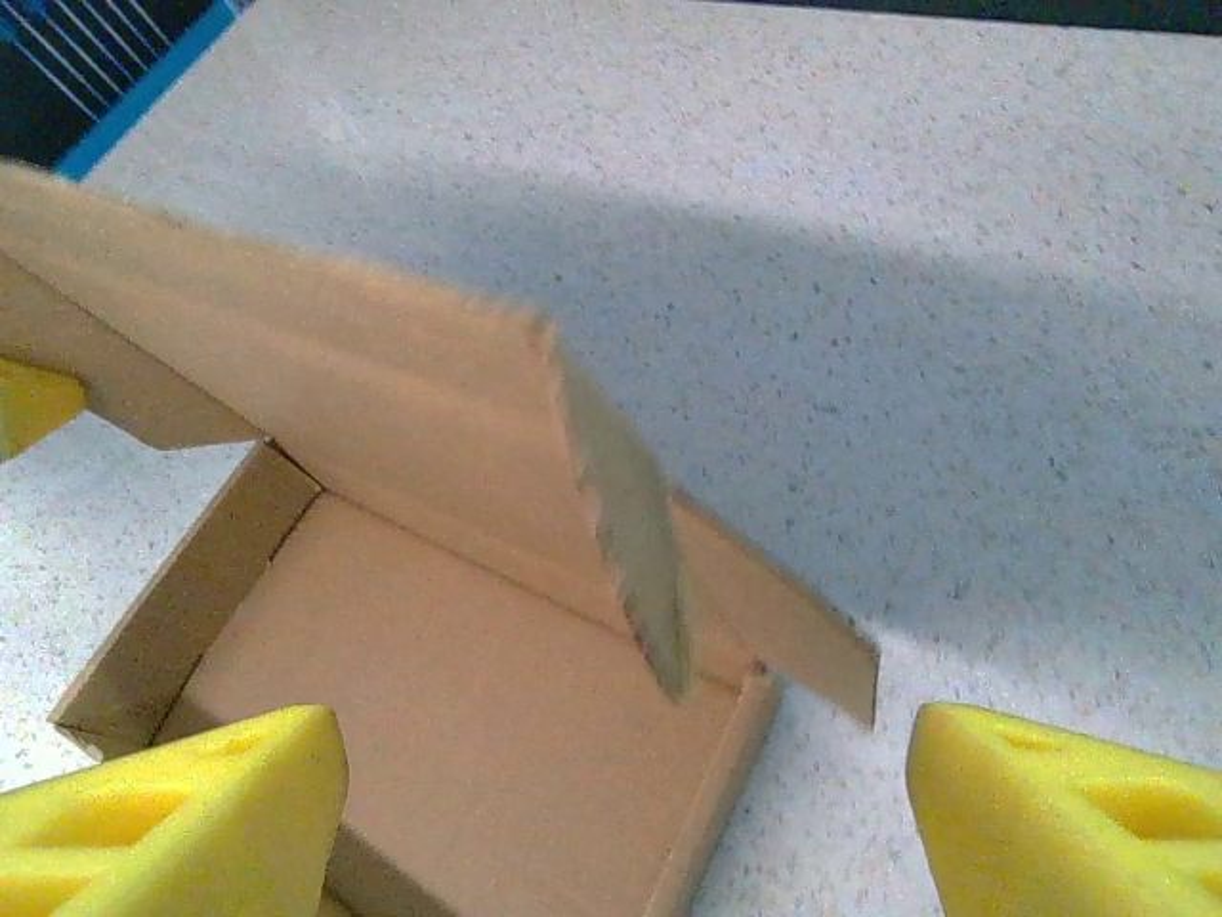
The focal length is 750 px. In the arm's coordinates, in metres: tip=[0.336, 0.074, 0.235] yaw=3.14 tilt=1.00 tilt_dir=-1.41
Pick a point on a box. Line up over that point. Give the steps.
Box: at (440, 746)
Going straight down, the gripper lands at: (773, 841)
Error right in the image ≈ -0.140 m
Error up in the image ≈ 0.041 m
Image right, in the arm's axes = (cos(yaw), sin(yaw)) = (cos(3.14), sin(3.14)) = (-1.000, 0.002)
Image up, in the arm's axes = (-sin(yaw), cos(yaw)) = (-0.002, -1.000)
Move = error right * image right + error up * image up = -0.140 * (-1.000, 0.002) + 0.041 * (-0.002, -1.000) = (0.140, -0.041) m
Target = tip + move = (0.336, 0.074) + (0.140, -0.041) = (0.476, 0.033) m
Distance to move = sqrt(0.140^2 + (-0.041)^2) = 0.146 m
Lined up already (within 0.02 m)? 0.146 >= 0.02, so no
